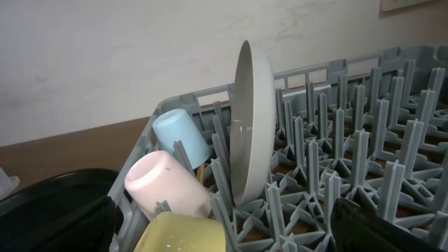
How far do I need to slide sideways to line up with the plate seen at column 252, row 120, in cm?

right by 2.2 centimetres

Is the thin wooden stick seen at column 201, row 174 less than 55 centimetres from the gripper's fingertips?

yes

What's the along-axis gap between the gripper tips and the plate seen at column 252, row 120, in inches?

about 3.4 inches

